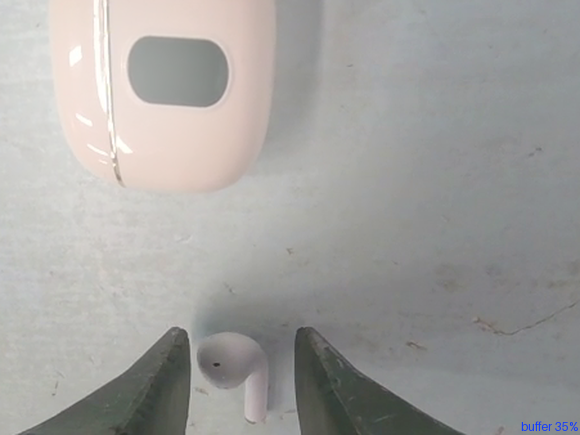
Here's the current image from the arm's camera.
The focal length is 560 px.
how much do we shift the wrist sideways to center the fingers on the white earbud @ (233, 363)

Left by 0.002 m.

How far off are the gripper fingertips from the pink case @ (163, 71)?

Approx. 0.073 m.

